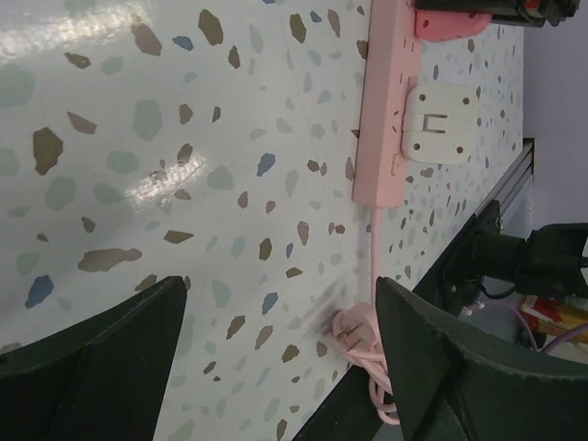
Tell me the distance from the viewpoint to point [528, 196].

0.719m or so.

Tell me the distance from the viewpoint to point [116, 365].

0.091m or so.

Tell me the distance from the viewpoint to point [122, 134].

0.191m or so.

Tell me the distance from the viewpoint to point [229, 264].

0.252m or so.

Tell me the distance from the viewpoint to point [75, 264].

0.185m or so.

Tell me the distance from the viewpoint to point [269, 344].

0.291m or so.

